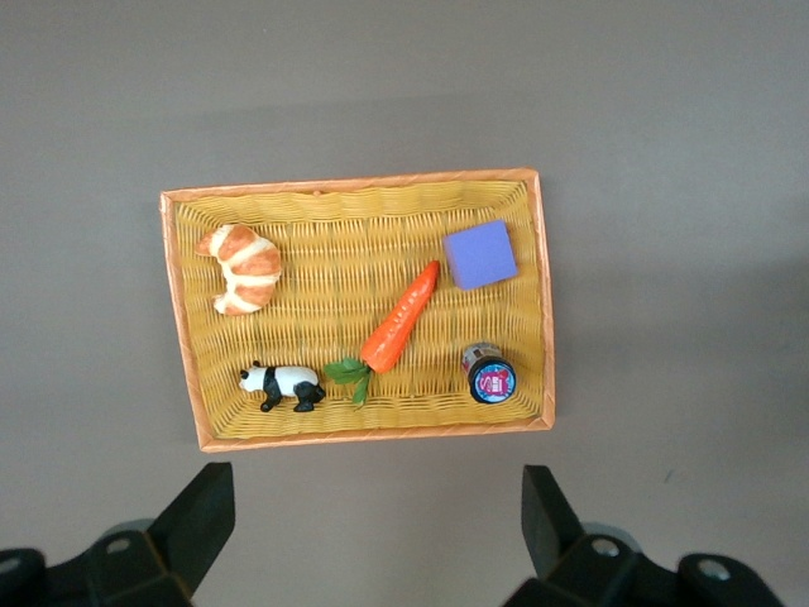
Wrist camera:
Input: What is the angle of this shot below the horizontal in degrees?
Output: 83 deg
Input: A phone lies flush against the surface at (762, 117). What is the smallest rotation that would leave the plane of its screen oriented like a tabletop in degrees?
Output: 0 deg
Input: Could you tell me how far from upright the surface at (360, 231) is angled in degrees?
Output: 89 deg
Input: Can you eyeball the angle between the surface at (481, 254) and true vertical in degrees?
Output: 89 deg
